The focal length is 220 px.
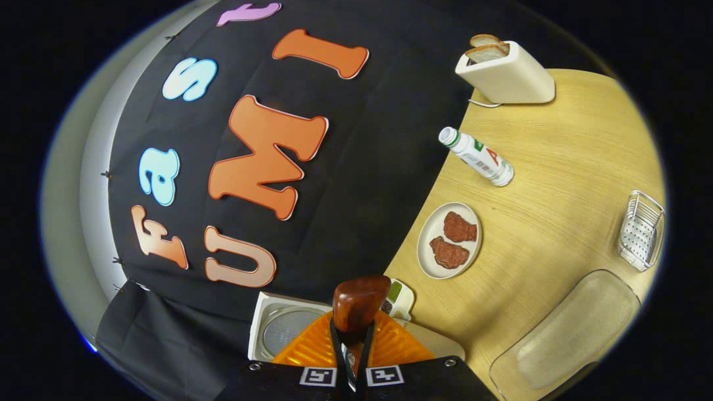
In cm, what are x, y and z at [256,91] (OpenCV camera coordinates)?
(-29.3, -38.3, 49.9)

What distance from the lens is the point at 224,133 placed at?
1.735 feet

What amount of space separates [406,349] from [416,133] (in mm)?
657

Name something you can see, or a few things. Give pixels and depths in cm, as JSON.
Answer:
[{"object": "glossy brown wooden spoon", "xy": [357, 304], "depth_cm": 9.7}]

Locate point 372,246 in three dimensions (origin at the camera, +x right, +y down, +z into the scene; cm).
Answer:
(6.1, 19.4, 75.3)

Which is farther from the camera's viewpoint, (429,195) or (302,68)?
(429,195)

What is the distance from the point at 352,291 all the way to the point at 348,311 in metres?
0.01

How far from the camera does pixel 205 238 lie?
0.63 metres

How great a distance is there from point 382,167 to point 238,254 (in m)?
0.64

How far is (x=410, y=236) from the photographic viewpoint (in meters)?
0.69

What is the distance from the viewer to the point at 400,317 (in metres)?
0.53

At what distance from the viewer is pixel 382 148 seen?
2.055 ft

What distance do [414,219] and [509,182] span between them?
0.41 m

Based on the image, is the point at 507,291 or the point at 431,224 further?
the point at 431,224

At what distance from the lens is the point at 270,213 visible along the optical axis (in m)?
0.65

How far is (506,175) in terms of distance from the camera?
357 mm

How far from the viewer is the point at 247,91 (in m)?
0.49
